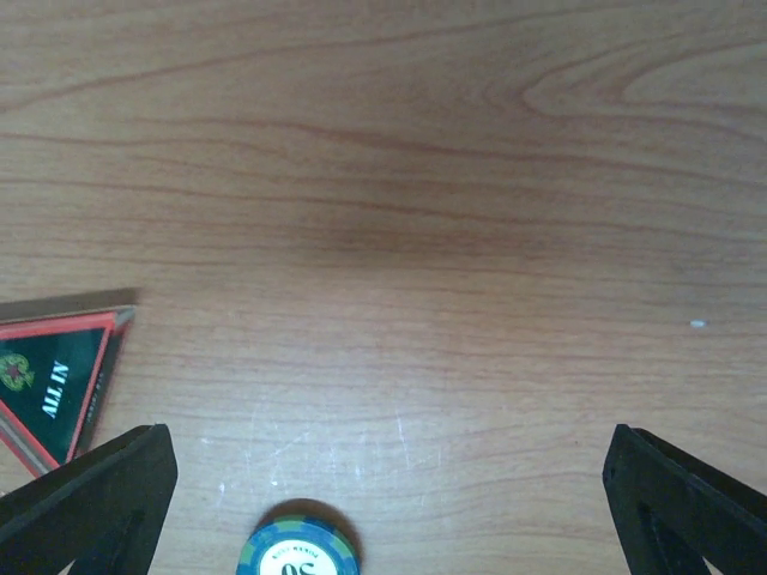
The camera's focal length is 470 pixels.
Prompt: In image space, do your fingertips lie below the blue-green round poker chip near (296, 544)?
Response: no

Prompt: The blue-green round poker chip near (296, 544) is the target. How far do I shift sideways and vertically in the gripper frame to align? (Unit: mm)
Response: left 30 mm, down 67 mm

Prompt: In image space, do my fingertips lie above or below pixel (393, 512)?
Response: above

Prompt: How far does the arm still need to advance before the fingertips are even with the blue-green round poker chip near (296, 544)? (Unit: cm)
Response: 3 cm

